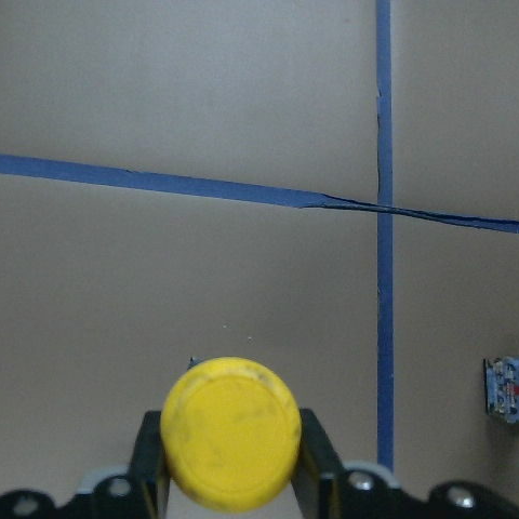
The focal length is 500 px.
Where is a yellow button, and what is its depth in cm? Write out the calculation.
Pixel: (231, 426)
Endpoints: (166, 450), (300, 417)
Size in the image = √((300 - 166)² + (450 - 417)²) = 138 px
Actual size ≈ 3.8 cm
Depth = focal length × actual size / size in the image = 500 × 3.8 / 138 = 13.8 cm
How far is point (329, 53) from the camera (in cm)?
29.9
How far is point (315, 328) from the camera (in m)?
0.28
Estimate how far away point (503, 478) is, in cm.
29.4
